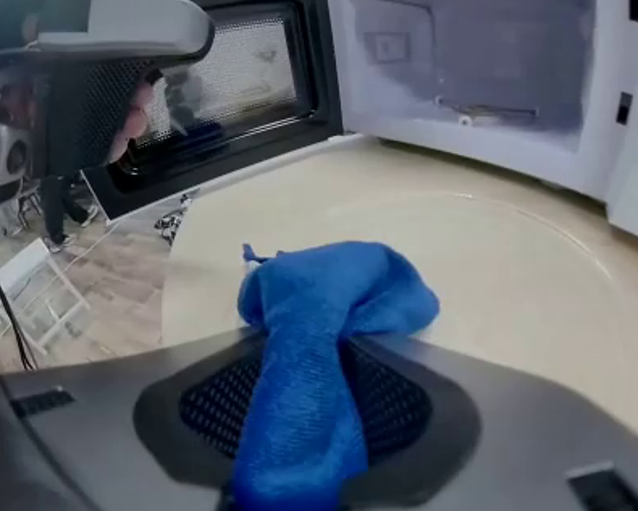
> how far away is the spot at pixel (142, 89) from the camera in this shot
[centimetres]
9.6 centimetres
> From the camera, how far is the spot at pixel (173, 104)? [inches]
8.5 inches
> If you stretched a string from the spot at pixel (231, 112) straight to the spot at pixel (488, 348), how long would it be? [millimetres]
331 millimetres
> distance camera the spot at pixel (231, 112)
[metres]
0.255 metres
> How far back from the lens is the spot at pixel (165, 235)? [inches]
63.7 inches
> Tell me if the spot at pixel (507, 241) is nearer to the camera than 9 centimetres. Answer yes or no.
no
